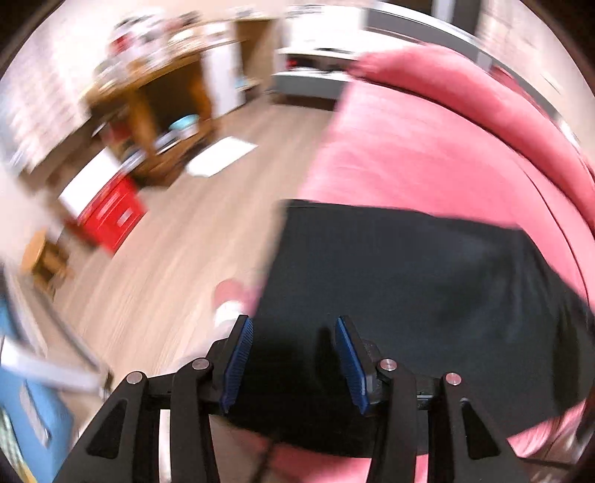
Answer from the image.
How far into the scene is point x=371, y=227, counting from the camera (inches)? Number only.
8.1
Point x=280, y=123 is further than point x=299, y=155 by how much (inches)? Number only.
7.3
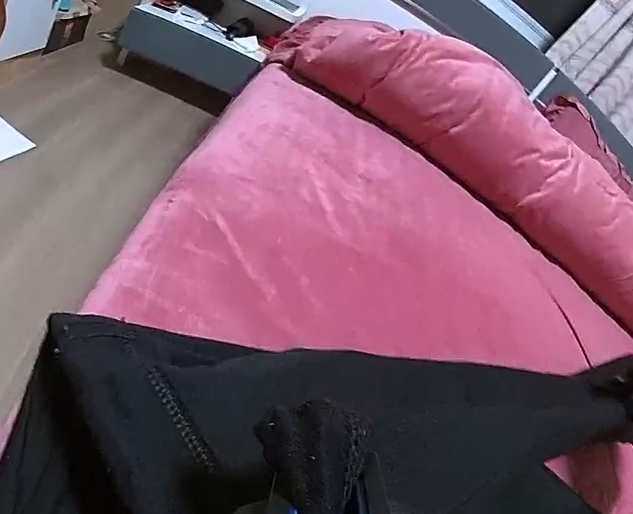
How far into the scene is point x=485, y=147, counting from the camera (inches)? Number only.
28.4
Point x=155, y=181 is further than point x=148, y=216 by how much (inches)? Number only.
32.6
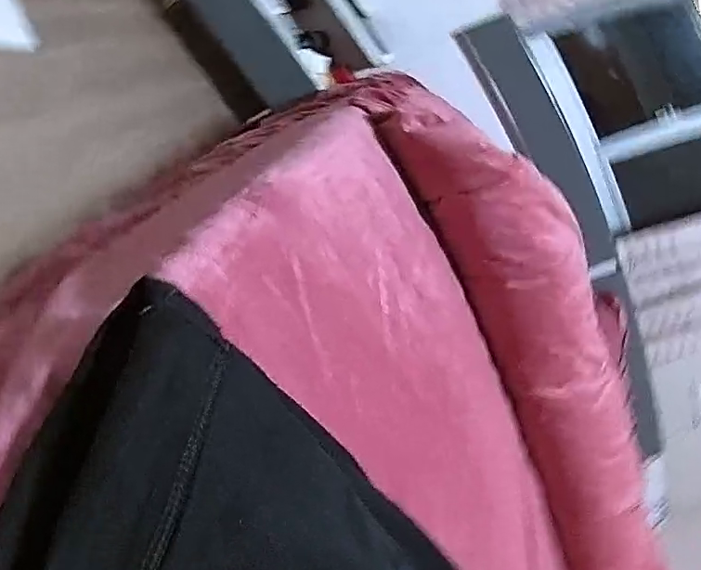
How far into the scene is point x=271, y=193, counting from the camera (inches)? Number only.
16.6
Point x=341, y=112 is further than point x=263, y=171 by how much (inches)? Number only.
12.9
